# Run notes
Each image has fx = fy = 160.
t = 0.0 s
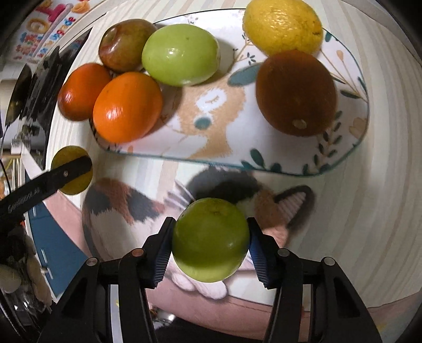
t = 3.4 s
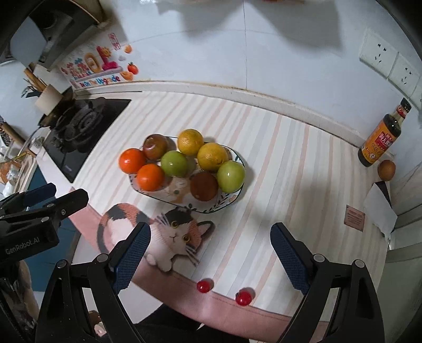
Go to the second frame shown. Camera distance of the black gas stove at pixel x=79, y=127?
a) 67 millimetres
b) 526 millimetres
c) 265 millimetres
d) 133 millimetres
b
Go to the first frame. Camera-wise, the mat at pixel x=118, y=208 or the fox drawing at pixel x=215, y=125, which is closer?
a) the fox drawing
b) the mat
a
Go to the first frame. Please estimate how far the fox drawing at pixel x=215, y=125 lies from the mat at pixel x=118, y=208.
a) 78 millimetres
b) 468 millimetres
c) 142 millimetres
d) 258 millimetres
c
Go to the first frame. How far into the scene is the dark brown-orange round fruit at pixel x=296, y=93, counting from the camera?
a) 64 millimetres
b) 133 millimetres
a
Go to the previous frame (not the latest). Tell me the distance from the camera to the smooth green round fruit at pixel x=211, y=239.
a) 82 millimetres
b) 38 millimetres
a
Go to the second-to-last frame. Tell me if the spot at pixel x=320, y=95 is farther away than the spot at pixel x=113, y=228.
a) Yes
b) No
b
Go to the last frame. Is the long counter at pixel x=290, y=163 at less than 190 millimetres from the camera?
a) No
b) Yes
a
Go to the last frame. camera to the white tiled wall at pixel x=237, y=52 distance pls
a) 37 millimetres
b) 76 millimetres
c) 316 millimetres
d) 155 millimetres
c
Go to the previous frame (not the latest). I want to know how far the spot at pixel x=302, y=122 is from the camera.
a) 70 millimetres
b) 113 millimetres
a
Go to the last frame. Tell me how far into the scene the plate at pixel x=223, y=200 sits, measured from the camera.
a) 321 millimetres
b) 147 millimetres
a
